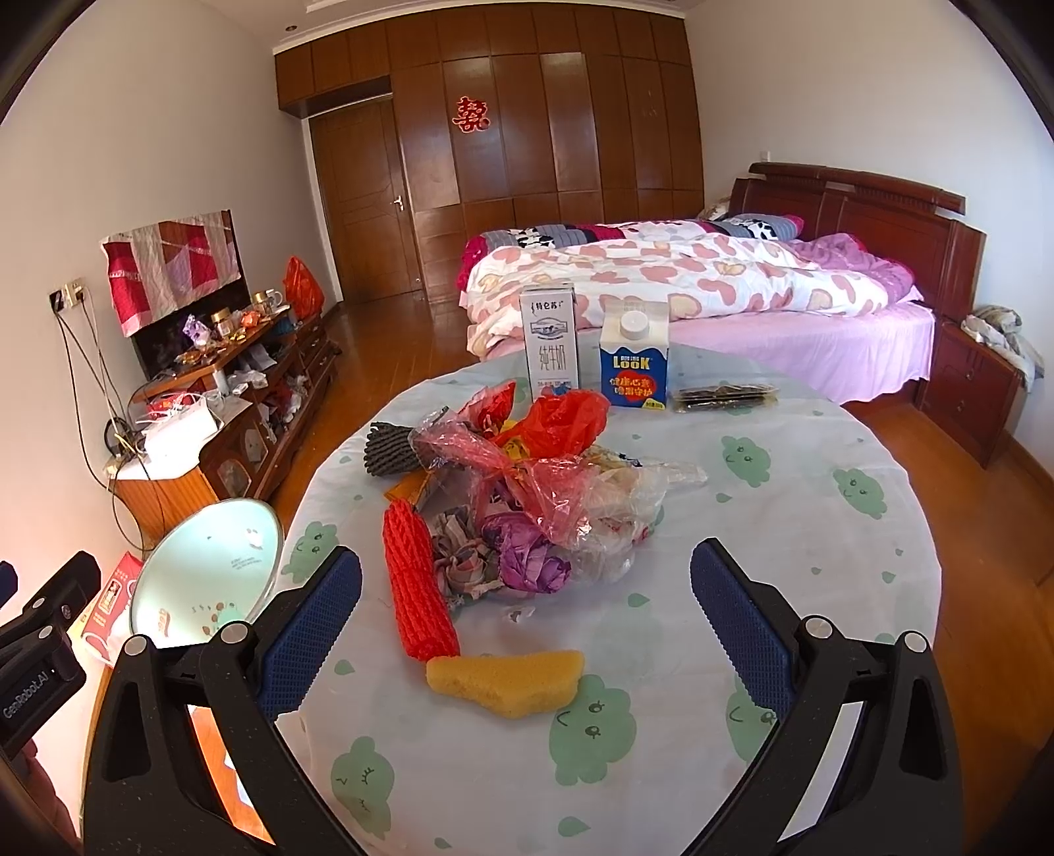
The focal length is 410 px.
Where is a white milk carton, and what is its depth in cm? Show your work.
Position in the image: (551, 336)
Opposite edges: (524, 345), (576, 340)
Size in the image = sqrt((576 - 524)^2 + (345 - 340)^2) = 52 px
True size ≈ 5.5 cm
Distance from the camera = focal length * true size / size in the image = 410 * 5.5 / 52 = 43.4 cm
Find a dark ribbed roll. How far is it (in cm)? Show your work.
Position in the image: (389, 448)
Opposite edges: (393, 424), (393, 475)
Size in the image = 475 - 424 = 51 px
True size ≈ 4.6 cm
Distance from the camera = focal length * true size / size in the image = 410 * 4.6 / 51 = 37.0 cm
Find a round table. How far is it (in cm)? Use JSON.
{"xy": [824, 540], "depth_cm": 23.8}
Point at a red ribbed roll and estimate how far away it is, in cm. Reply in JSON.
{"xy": [419, 587], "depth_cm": 21.6}
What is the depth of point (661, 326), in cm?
39.4
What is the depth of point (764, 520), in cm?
27.2
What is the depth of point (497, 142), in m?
2.72
